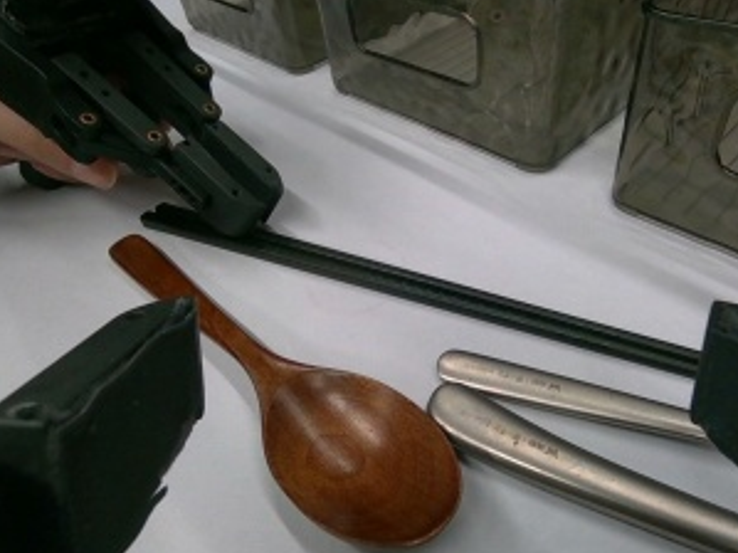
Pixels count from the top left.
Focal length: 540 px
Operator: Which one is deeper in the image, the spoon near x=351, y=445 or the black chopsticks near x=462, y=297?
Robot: The black chopsticks.
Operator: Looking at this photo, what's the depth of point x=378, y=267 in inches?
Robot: 8.1 inches.
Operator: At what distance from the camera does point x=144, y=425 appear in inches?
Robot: 2.7 inches.
